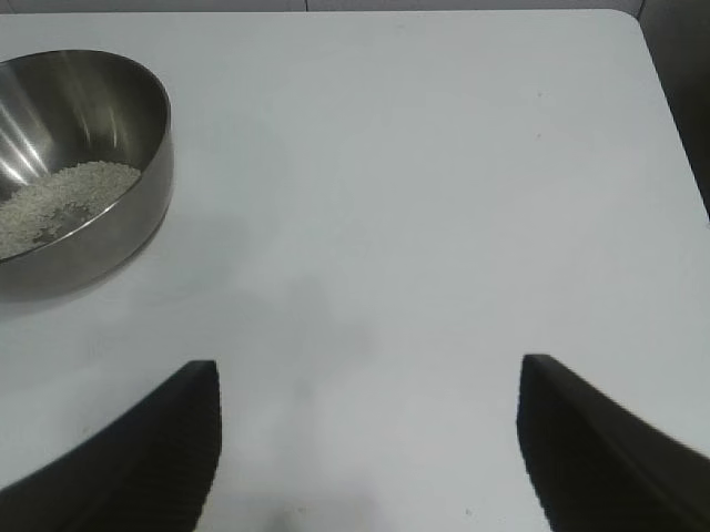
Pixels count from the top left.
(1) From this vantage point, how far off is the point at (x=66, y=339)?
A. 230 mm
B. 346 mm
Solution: B.
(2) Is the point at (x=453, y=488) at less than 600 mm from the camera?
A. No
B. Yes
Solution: B.
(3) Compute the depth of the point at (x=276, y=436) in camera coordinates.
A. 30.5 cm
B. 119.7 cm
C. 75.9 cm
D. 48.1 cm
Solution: A.
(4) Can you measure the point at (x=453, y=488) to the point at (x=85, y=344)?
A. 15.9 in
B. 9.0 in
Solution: B.
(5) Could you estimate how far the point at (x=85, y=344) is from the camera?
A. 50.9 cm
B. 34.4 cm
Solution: B.
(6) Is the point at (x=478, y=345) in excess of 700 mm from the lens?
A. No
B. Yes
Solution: A.
